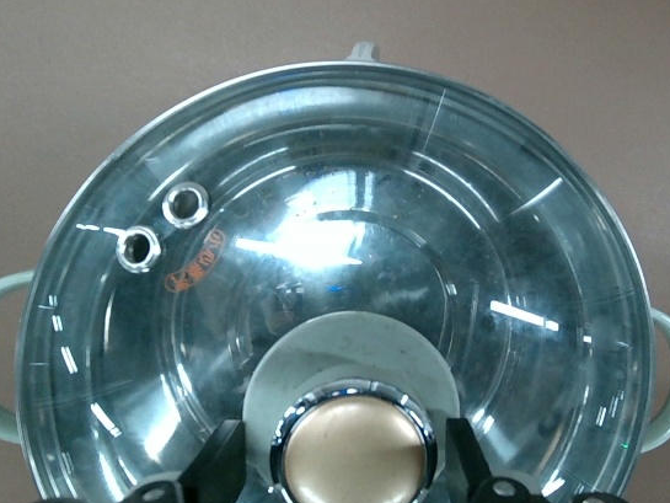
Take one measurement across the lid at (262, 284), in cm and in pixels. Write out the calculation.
Real span ≈ 22.9 cm
Edge pixels: (32, 288), (641, 280)
Span in pixels = √((641 - 32)² + (288 - 280)²) = 609 px
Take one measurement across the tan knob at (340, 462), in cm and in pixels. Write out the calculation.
Real span ≈ 3.9 cm
Edge pixels: (284, 462), (425, 462)
Span in pixels = 425 - 284 = 141 px
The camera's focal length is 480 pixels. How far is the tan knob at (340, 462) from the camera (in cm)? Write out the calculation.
Distance = focal length · real span / span in pixels = 480 · 3.9 / 141 = 13.3 cm
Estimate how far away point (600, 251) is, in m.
0.197
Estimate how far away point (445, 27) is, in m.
0.304
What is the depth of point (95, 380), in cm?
18.6
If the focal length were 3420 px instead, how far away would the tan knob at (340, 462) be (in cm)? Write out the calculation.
Distance = focal length · real span / span in pixels = 3420 · 3.9 / 141 = 94.6 cm
